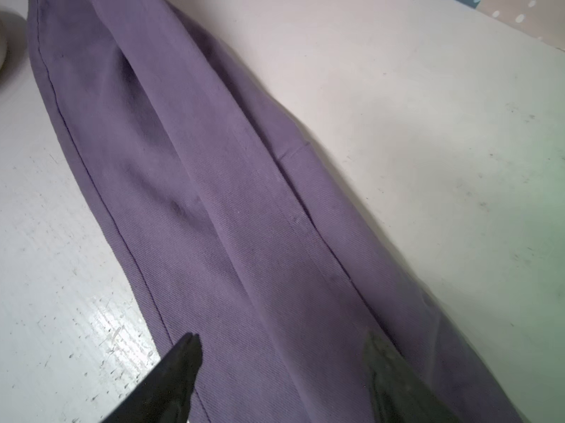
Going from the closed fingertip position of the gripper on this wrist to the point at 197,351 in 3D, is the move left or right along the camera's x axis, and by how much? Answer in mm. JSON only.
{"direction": "left", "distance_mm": 34}

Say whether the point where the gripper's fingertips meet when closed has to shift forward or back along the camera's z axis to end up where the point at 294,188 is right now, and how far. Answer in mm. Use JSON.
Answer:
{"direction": "forward", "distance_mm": 120}

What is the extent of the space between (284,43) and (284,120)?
5.16 inches

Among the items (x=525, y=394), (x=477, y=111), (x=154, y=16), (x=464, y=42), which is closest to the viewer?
(x=525, y=394)

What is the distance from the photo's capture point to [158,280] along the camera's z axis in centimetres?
20.0

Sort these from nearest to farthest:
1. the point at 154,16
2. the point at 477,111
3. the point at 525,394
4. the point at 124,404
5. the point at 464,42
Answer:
the point at 124,404
the point at 525,394
the point at 154,16
the point at 477,111
the point at 464,42

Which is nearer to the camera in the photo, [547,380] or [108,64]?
[547,380]

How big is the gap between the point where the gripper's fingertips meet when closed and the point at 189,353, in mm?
35

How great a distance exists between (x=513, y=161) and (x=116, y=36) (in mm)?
437

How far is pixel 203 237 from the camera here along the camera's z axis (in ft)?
0.667

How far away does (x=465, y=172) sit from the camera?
0.783 ft

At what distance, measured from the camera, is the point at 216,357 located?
180 mm

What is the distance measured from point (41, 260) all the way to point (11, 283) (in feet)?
0.089

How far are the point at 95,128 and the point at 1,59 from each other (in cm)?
16.0

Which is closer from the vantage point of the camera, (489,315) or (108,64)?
(489,315)

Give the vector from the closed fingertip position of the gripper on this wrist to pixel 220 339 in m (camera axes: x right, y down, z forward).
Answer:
(-0.048, 0.043, 0.088)

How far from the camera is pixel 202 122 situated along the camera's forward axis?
219 mm

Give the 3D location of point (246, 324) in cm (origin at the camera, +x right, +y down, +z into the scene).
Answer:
(-2.8, 8.2, 18.6)

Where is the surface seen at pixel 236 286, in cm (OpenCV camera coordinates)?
(-3.7, 5.7, 19.3)

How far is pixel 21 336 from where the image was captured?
0.194m

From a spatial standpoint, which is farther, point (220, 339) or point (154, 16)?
point (154, 16)

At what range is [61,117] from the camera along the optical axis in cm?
26.0

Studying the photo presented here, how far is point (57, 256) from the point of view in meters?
0.214

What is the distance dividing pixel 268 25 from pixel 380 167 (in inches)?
9.15

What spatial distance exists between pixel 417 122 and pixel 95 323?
0.356m

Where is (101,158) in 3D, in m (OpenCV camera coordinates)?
(-0.186, -0.051, 0.241)

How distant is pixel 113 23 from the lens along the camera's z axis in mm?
258
